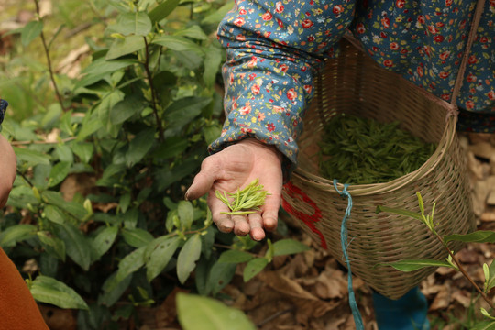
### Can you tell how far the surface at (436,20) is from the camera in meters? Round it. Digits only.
0.99

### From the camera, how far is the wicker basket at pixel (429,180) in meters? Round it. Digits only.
1.02

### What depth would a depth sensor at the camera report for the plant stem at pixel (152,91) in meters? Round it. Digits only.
1.18

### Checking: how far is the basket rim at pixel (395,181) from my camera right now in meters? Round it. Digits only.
1.00

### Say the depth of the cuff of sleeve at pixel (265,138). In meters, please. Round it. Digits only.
0.96

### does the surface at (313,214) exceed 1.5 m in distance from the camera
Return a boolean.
False

